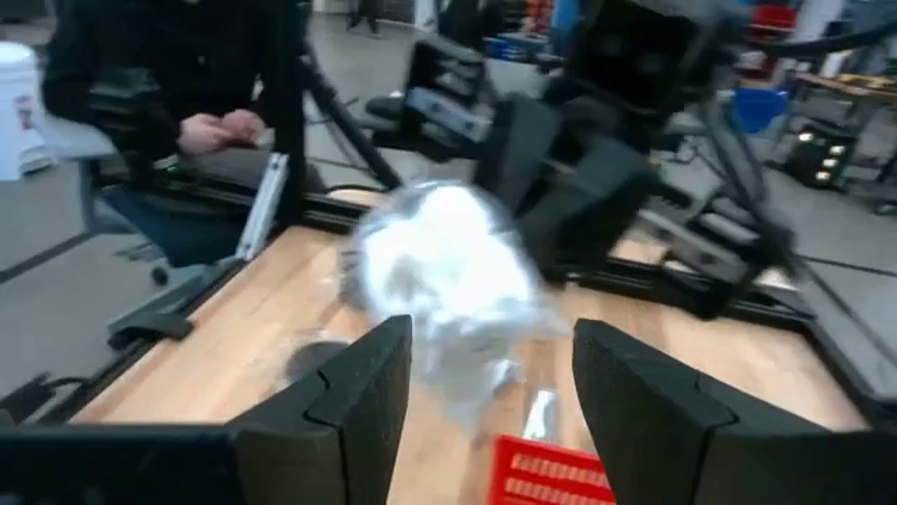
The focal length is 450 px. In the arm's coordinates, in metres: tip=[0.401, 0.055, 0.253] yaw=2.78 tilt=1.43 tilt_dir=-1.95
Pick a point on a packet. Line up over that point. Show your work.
Packet: at (447, 281)
Going straight down, the gripper lands: below the image
Offset right in the image: about -0.011 m
Offset up in the image: about 0.018 m
Image right, in the arm's axes = (cos(yaw), sin(yaw)) = (cos(2.78), sin(2.78)) = (-0.935, 0.354)
Image up, in the arm's axes = (-sin(yaw), cos(yaw)) = (-0.354, -0.935)
Move = offset right * image right + offset up * image up = -0.011 * (-0.935, 0.354) + 0.018 * (-0.354, -0.935) = (0.004, -0.021) m
Target = tip + move = (0.401, 0.055) + (0.004, -0.021) = (0.405, 0.034) m
Distance to move = sqrt(0.004^2 + (-0.021)^2) = 0.021 m
Already lined up (within 0.02 m)? 0.021 >= 0.02, so no
